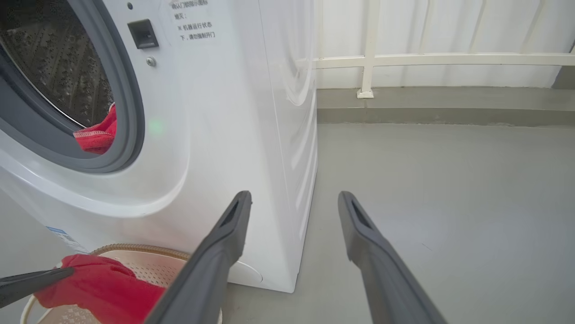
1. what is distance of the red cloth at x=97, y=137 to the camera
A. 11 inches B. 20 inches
A.
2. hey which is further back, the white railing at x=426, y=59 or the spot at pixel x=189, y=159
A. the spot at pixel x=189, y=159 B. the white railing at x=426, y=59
B.
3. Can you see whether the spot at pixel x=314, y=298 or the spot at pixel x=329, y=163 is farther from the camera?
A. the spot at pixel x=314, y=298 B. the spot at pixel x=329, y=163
B.
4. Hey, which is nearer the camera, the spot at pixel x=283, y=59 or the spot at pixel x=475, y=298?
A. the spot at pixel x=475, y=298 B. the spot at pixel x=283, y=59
B.
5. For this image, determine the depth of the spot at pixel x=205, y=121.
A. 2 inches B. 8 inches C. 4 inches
B.
